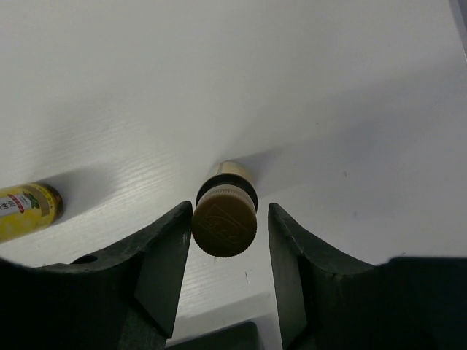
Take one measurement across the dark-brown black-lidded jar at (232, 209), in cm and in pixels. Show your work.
True span ≈ 2.5 cm
Edges: (195, 207), (256, 211)
Span in pixels = √((256 - 195)² + (211 - 207)²) = 61 px
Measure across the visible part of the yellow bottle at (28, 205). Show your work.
True span ≈ 4.0 cm
Edges: (24, 184), (33, 231)
Span in pixels = √((33 - 24)² + (231 - 184)²) = 48 px
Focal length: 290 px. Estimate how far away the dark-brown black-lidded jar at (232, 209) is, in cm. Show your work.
Depth = focal length × true span / span in pixels = 290 × 2.5 / 61 = 11.9 cm
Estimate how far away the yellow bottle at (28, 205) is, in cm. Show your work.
Depth = focal length × true span / span in pixels = 290 × 4.0 / 48 = 24.2 cm
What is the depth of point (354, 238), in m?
0.276
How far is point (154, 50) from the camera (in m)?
0.254
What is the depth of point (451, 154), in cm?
27.3
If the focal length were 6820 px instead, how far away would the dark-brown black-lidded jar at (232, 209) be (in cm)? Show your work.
Depth = focal length × true span / span in pixels = 6820 × 2.5 / 61 = 279.5 cm
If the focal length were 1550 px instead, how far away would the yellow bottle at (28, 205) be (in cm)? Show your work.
Depth = focal length × true span / span in pixels = 1550 × 4.0 / 48 = 129.2 cm
